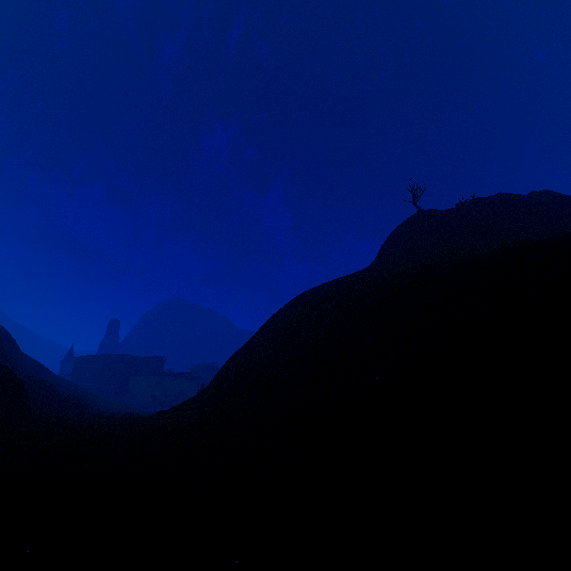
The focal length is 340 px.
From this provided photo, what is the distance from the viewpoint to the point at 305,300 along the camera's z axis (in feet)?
84.1

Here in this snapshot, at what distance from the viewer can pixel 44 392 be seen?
105 feet

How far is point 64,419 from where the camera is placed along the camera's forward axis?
2182 cm

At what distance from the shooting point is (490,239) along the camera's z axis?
85.7ft

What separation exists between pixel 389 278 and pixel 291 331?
6955 millimetres

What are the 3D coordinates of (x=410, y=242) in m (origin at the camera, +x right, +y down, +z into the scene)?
(11.46, -3.93, 30.94)

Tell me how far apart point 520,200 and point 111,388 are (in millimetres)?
77233

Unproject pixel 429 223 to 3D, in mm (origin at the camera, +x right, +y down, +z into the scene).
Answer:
(13526, -5810, 31683)

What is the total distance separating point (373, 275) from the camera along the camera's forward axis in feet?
74.1

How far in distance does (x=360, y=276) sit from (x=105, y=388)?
6905 cm

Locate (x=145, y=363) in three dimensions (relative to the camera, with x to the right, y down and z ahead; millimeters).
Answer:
(-32272, 18149, 79260)

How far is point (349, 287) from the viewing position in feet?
73.8

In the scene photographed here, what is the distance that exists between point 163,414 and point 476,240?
2529 cm

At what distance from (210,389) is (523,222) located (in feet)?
90.4

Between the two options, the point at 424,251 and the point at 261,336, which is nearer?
the point at 261,336

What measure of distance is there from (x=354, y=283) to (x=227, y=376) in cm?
1025

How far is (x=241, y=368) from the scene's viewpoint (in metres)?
21.4

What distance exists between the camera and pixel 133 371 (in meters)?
76.3

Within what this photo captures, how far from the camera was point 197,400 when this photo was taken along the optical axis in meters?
21.1
